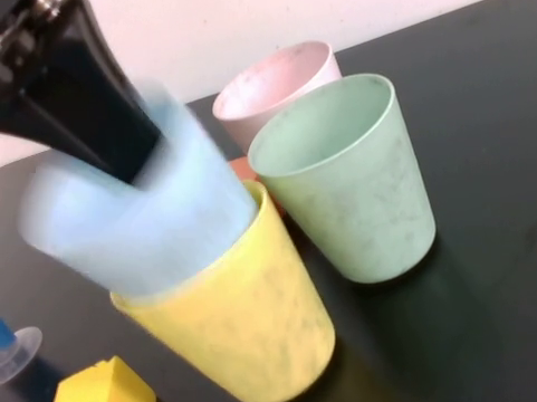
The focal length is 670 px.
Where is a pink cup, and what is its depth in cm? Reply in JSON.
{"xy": [264, 88], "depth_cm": 42.1}
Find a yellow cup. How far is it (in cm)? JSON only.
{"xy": [249, 319], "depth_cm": 27.5}
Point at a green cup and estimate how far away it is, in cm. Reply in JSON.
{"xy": [355, 197], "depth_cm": 31.0}
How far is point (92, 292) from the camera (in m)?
0.477
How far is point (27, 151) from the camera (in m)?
0.771
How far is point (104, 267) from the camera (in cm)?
23.9
